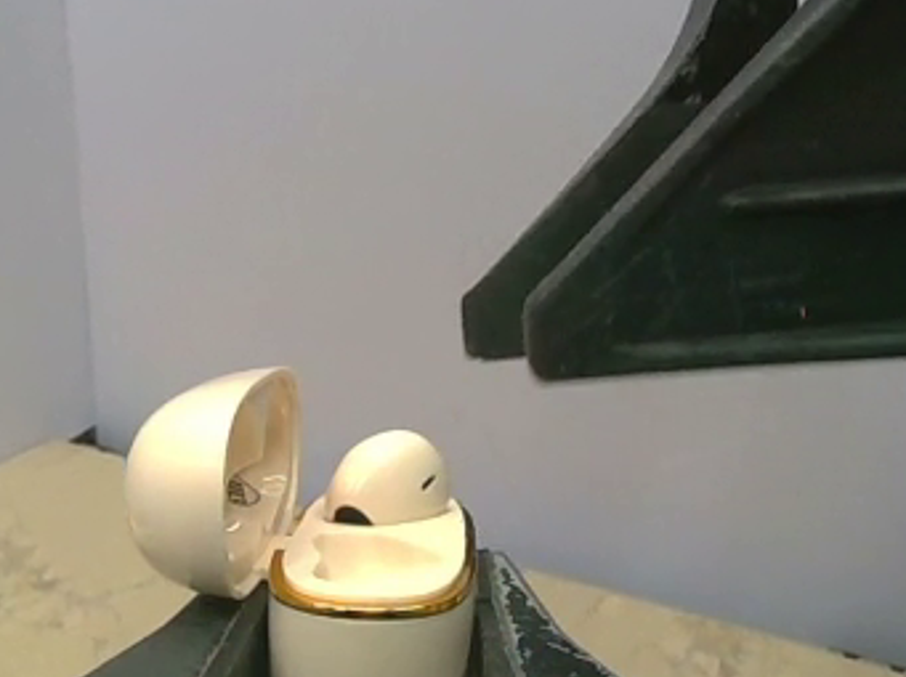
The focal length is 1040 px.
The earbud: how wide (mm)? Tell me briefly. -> The width of the earbud is 15 mm.
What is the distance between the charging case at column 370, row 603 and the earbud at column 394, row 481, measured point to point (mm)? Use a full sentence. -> The direct distance between the charging case at column 370, row 603 and the earbud at column 394, row 481 works out to 30 mm.
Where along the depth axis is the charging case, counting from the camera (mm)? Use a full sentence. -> In this image, the depth of the charging case is roughly 104 mm.
